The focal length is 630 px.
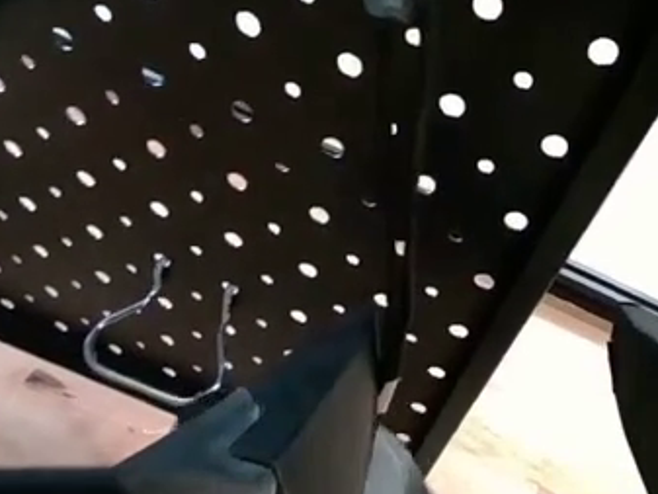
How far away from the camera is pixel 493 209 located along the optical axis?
0.155 metres

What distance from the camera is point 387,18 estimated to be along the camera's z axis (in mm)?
132

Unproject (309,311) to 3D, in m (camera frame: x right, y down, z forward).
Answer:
(-0.006, 0.021, 0.217)

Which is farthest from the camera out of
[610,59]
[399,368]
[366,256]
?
[399,368]

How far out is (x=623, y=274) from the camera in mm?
470

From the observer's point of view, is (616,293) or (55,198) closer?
(55,198)

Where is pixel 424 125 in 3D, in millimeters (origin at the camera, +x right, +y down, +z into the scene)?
(23, -29, 147)

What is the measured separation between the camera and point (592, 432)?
33.9 cm

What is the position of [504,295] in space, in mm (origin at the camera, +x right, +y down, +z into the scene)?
(48, 13, 169)

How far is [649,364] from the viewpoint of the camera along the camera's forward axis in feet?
0.272

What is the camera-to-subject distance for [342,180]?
0.559ft

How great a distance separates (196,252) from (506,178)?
11.5cm

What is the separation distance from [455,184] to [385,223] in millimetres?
27

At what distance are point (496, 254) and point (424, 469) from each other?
0.106 m

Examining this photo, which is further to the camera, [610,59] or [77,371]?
[77,371]

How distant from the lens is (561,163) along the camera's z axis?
0.137 metres

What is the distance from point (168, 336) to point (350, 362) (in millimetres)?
196

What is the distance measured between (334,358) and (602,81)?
8.0 cm

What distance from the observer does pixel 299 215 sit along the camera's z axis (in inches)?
7.37

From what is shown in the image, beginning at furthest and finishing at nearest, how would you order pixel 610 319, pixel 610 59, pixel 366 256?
pixel 610 319, pixel 366 256, pixel 610 59

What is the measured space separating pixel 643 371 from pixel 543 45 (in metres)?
0.069

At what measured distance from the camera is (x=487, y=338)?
180 mm
